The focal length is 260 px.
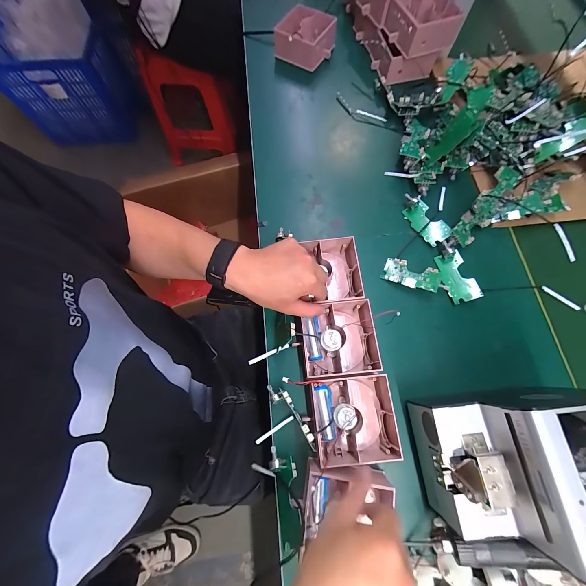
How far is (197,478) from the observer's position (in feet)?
1.461

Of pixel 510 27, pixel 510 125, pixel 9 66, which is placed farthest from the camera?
pixel 9 66

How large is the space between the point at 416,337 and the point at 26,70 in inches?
71.89

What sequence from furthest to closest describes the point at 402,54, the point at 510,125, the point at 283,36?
the point at 283,36 > the point at 402,54 > the point at 510,125

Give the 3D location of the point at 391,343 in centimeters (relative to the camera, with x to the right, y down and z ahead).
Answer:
(17.1, 8.7, 44.6)

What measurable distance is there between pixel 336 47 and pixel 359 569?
2.839 feet

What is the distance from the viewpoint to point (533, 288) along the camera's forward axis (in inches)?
16.05

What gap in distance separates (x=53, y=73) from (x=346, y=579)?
1.832m

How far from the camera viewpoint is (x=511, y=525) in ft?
0.835

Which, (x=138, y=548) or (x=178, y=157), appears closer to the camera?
(x=138, y=548)

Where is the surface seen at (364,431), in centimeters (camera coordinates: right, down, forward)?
(9.8, 19.2, 35.5)

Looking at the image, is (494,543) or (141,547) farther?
(141,547)

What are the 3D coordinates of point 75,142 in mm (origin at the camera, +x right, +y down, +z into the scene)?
(-1131, -780, 1330)

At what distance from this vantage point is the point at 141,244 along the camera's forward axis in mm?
343

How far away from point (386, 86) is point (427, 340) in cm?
51.6

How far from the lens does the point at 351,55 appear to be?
0.592 m

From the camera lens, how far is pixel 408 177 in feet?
1.466

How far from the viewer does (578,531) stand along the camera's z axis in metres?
0.203

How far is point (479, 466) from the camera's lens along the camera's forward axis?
0.255 m

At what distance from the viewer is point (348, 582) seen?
0.184 meters

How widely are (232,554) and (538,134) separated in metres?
1.419

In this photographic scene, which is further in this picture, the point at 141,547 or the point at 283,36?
the point at 141,547

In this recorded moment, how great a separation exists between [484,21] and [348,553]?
38.61 inches
